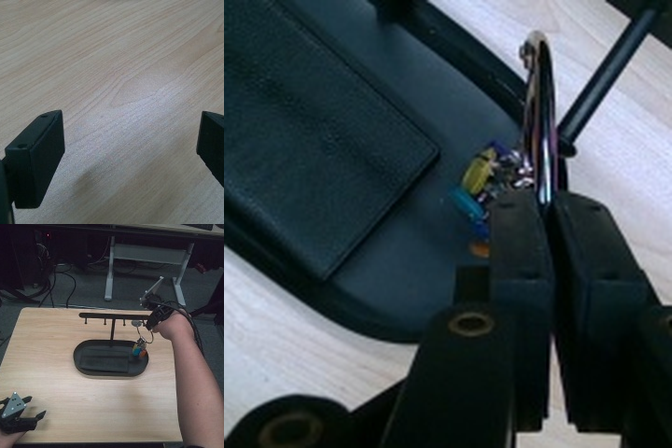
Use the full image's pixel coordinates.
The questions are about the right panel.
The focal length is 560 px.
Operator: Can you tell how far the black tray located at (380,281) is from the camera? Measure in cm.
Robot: 30.3 centimetres
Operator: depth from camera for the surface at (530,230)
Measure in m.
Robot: 0.094 metres
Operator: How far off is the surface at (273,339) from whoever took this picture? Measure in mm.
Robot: 304 millimetres
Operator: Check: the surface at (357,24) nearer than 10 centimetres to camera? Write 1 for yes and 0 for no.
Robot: 0
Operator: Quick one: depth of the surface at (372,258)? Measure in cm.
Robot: 30.3 centimetres
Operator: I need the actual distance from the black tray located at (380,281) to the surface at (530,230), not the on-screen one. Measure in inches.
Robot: 8.5 inches
